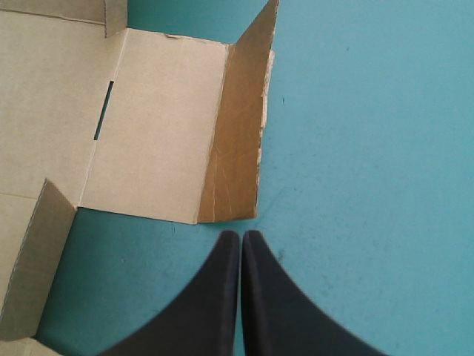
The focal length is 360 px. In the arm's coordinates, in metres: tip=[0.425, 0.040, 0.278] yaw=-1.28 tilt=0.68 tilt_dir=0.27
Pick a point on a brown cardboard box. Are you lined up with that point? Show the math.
Brown cardboard box: at (173, 156)
Where the gripper would land if lowered vertically: (232, 272)
Error right in the image ≈ -0.056 m
Error up in the image ≈ 0.101 m
Image right, in the arm's axes = (cos(yaw), sin(yaw)) = (cos(-1.28), sin(-1.28)) = (0.287, -0.958)
Image up, in the arm's axes = (-sin(yaw), cos(yaw)) = (0.958, 0.287)
Move = error right * image right + error up * image up = -0.056 * (0.287, -0.958) + 0.101 * (0.958, 0.287) = (0.081, 0.083) m
Goal = tip + move = (0.425, 0.040) + (0.081, 0.083) = (0.506, 0.123) m
Length of the move = sqrt(0.081^2 + 0.083^2) = 0.116 m
Lined up (within 0.02 m)? 0.116 >= 0.02, so no
